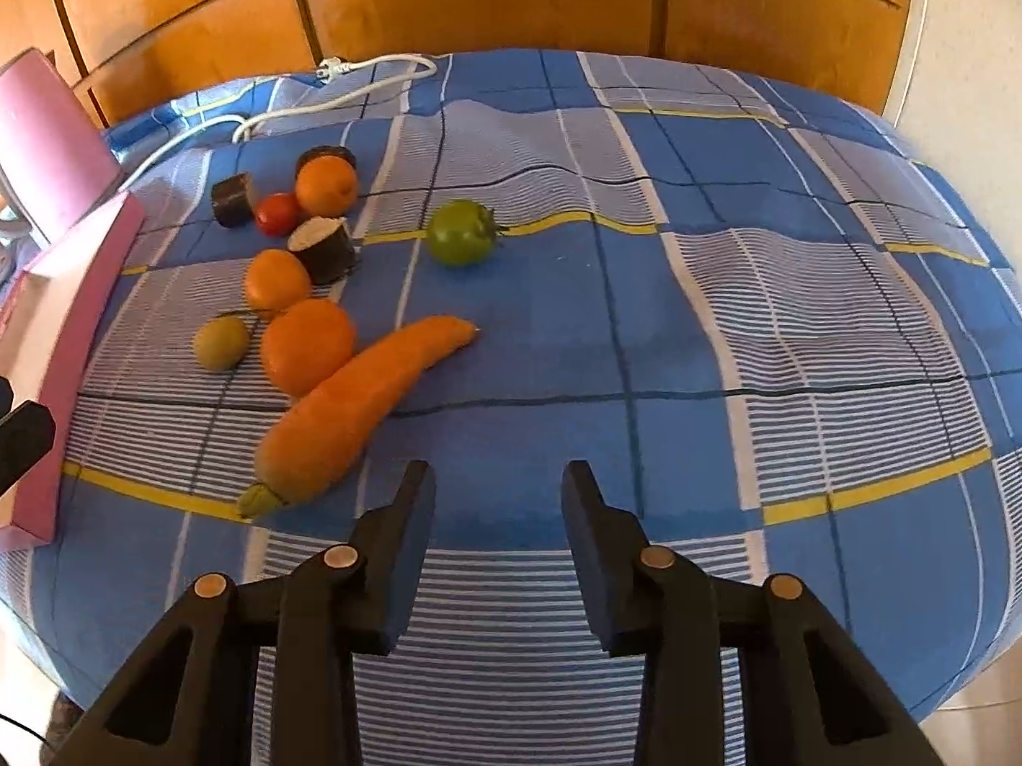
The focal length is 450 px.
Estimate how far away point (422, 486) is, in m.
0.10
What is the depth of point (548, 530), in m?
0.13
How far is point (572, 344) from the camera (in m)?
0.17
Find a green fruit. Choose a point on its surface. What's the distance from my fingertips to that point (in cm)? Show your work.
Where the fingertips would meet: at (500, 476), depth ≈ 12.9 cm
Green fruit: at (462, 242), depth ≈ 19.1 cm
Forward = object depth − fingertip depth = 19.1 − 12.9 = 6.2 cm
Right of the fingertips ≈ -1.6 cm
Down from the fingertips ≈ -8.6 cm
Distance = √(forward² + right² + down²) = √(6.2² + (-1.6)² + (-8.6)²) = 10.7 cm
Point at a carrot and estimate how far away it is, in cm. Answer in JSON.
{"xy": [356, 399], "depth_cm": 14.3}
